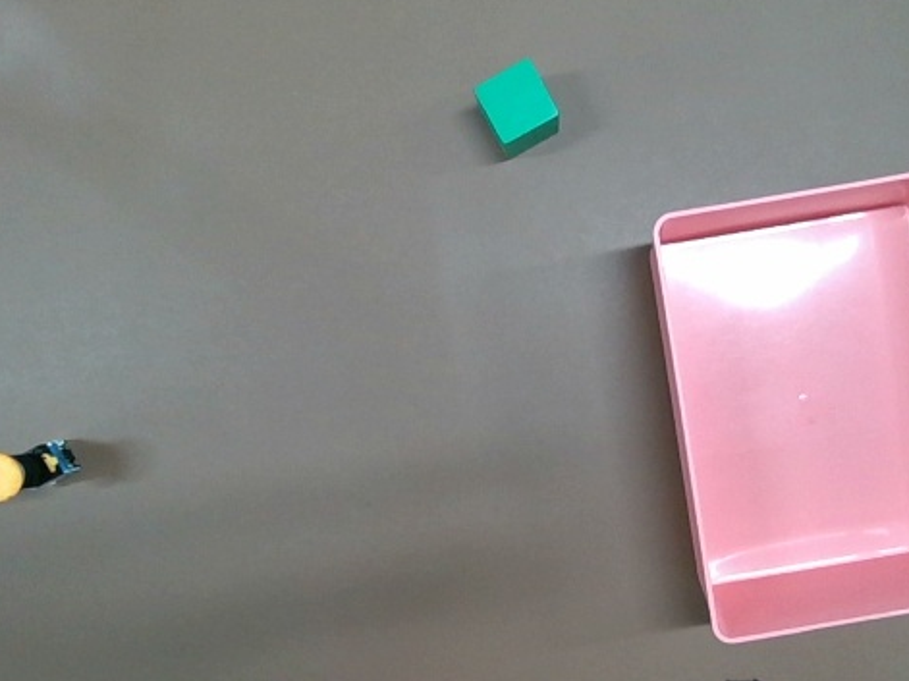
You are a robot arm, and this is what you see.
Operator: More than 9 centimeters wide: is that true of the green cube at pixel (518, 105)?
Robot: no
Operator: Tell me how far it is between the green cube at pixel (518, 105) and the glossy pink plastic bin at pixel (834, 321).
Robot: around 31.4 centimeters
